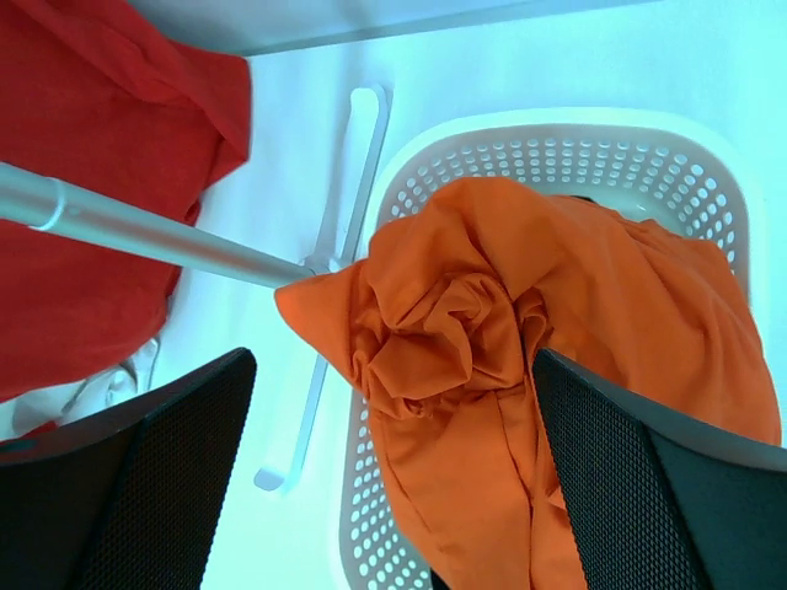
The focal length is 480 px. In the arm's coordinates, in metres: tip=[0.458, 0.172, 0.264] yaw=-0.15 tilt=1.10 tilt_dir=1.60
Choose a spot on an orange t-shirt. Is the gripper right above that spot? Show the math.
Orange t-shirt: pixel (492, 357)
Where the gripper would land: (484, 369)
Gap right in the picture ≈ 0.005 m
Gap up in the picture ≈ 0.008 m
Picture right, in the arm's axes = (cos(yaw), sin(yaw)) = (cos(-0.15), sin(-0.15)) = (0.989, -0.149)
Picture up, in the arm's axes = (-sin(yaw), cos(yaw)) = (0.149, 0.989)
Move = gap right · picture right + gap up · picture up = 0.005 · (0.989, -0.149) + 0.008 · (0.149, 0.989) = (0.006, 0.007) m
New position = tip + move = (0.458, 0.172) + (0.006, 0.007) = (0.464, 0.179) m
Length of the move = √(0.006² + 0.007²) = 0.009 m
Lined up (within 0.02 m)? 0.009 < 0.02, so yes
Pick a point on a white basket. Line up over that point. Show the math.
White basket: pixel (578, 148)
Where the gripper would land: (484, 369)
Gap right in the picture ≈ 0.066 m
Gap up in the picture ≈ 0.147 m
Picture right, in the arm's axes = (cos(yaw), sin(yaw)) = (cos(-0.15), sin(-0.15)) = (0.989, -0.149)
Picture up, in the arm's axes = (-sin(yaw), cos(yaw)) = (0.149, 0.989)
Move = gap right · picture right + gap up · picture up = 0.066 · (0.989, -0.149) + 0.147 · (0.149, 0.989) = (0.087, 0.136) m
New position = tip + move = (0.458, 0.172) + (0.087, 0.136) = (0.545, 0.308) m
Length of the move = √(0.087² + 0.136²) = 0.161 m
Already lined up (within 0.02 m)? 0.161 ≥ 0.02, so no
